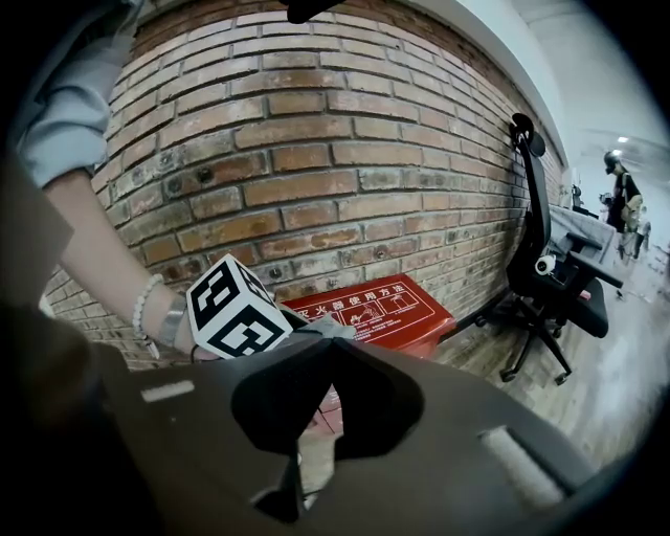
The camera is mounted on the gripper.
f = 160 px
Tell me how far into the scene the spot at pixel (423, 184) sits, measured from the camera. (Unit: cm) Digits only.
36.9

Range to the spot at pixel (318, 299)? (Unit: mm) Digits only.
365

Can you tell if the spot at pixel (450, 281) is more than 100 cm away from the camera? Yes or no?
no

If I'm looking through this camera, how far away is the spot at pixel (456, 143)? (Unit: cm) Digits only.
34.4

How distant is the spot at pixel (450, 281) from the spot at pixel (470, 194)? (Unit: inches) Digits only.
13.3

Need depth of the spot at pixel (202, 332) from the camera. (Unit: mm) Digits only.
100

